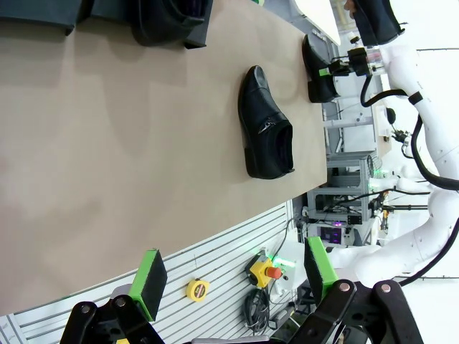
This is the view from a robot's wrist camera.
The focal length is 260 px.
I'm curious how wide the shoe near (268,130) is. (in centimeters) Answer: Approx. 10.4 centimeters
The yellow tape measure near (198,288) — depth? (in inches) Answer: Approx. 25.3 inches
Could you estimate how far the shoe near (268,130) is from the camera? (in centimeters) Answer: Approx. 54.7 centimeters
